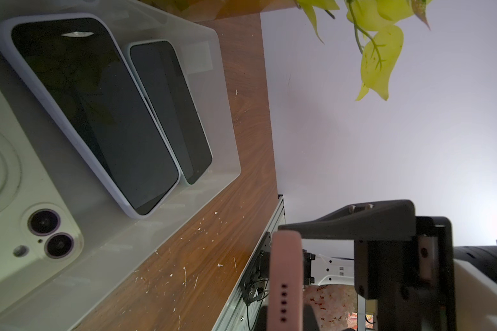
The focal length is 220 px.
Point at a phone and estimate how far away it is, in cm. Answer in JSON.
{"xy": [61, 50], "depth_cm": 15.2}
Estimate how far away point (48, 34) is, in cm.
14.5
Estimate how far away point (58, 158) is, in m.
0.16
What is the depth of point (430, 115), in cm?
59.8
